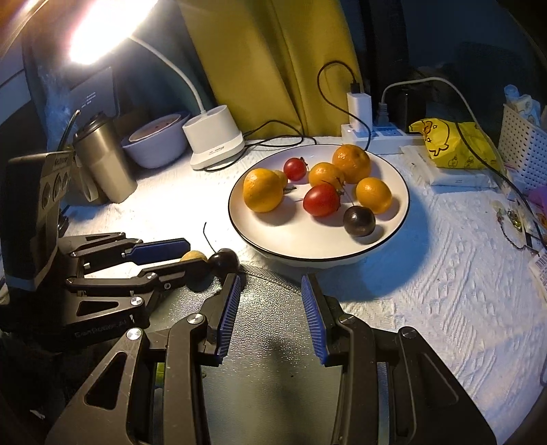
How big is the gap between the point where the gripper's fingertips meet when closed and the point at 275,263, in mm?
48

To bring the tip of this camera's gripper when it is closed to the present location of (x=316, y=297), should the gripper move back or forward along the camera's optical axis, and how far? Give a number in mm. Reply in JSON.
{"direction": "back", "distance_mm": 34}

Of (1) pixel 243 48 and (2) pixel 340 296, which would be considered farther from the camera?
(1) pixel 243 48

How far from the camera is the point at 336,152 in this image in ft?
0.697

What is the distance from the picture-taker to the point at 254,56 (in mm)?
247

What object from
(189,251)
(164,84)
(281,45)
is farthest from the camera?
(164,84)

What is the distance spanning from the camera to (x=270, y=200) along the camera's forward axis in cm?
19.6

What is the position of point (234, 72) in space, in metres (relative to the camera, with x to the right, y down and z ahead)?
(-0.062, -0.252, 0.282)

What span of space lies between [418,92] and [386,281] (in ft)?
0.869

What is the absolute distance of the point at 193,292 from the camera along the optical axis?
0.549 feet

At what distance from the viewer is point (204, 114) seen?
13.13 inches

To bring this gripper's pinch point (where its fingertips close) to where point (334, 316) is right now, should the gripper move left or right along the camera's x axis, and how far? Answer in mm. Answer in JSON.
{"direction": "right", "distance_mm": 26}

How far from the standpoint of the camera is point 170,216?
256 millimetres

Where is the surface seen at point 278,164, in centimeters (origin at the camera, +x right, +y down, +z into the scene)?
(0.9, -7.4, 25.4)

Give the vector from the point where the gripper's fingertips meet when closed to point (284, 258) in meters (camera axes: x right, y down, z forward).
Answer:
(0.008, -0.013, 0.013)

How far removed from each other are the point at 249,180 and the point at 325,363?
164 mm

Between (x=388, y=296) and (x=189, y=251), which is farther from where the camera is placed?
(x=189, y=251)

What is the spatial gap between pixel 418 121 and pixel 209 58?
344 millimetres

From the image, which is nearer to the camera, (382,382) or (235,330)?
(382,382)

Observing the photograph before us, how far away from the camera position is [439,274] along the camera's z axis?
0.129 meters

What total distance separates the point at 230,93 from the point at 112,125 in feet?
0.723

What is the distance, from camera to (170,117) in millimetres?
386

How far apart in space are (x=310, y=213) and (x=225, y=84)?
28.7 cm

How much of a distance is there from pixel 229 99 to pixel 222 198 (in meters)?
0.206

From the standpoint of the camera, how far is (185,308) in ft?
0.513

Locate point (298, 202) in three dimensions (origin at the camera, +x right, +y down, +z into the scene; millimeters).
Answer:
(29, -23, 218)

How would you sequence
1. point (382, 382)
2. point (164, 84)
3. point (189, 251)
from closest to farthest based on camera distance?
point (382, 382)
point (189, 251)
point (164, 84)
